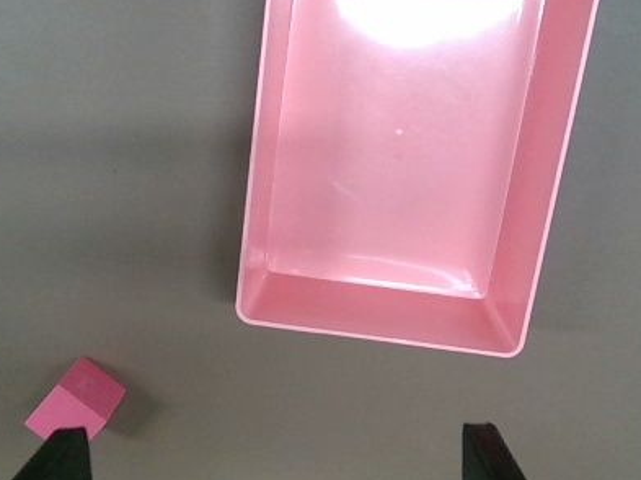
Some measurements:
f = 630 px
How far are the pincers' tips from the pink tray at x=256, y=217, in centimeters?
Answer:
38 cm
